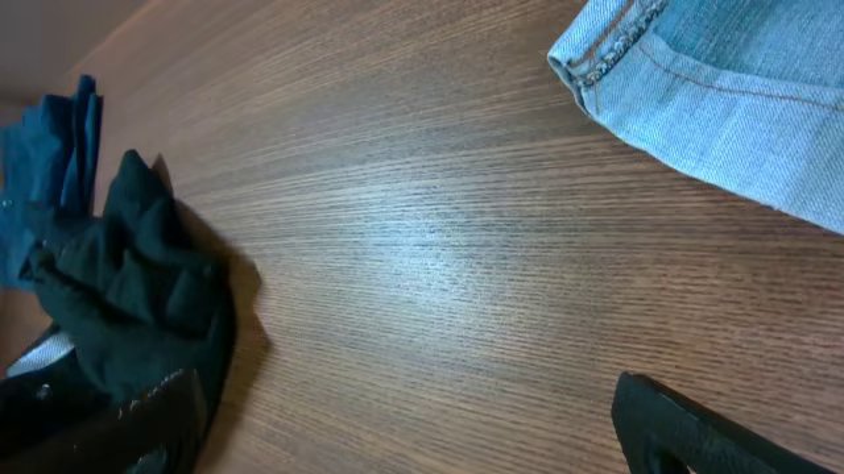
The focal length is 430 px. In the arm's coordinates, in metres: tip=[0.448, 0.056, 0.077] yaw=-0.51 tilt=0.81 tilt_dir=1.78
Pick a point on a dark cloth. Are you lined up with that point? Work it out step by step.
Dark cloth: pixel (133, 294)
Spot straight below the gripper: (546, 352)
Gap right in the image ≈ -0.292 m
Gap up in the image ≈ 0.022 m
Image right, in the arm's axes = (cos(yaw), sin(yaw)) = (cos(-0.51), sin(-0.51)) = (0.873, -0.488)
Image up, in the arm's axes = (-sin(yaw), cos(yaw)) = (0.488, 0.873)
Move = gap right * image right + gap up * image up = -0.292 * (0.873, -0.488) + 0.022 * (0.488, 0.873) = (-0.244, 0.162) m
Goal = tip + move = (0.448, 0.056) + (-0.244, 0.162) = (0.204, 0.218) m
Length of the move = sqrt((-0.244)^2 + 0.162^2) = 0.293 m
Lined up (within 0.02 m)? 0.293 >= 0.02, so no
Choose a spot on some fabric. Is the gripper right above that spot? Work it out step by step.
Fabric: pixel (707, 77)
Spot straight below the gripper: (546, 352)
Gap right in the image ≈ 0.060 m
Gap up in the image ≈ 0.091 m
Image right, in the arm's axes = (cos(yaw), sin(yaw)) = (cos(-0.51), sin(-0.51)) = (0.873, -0.488)
Image up, in the arm's axes = (-sin(yaw), cos(yaw)) = (0.488, 0.873)
Move = gap right * image right + gap up * image up = 0.060 * (0.873, -0.488) + 0.091 * (0.488, 0.873) = (0.097, 0.050) m
Goal = tip + move = (0.448, 0.056) + (0.097, 0.050) = (0.545, 0.106) m
Length of the move = sqrt(0.097^2 + 0.050^2) = 0.109 m
Lined up (within 0.02 m)? 0.109 >= 0.02, so no
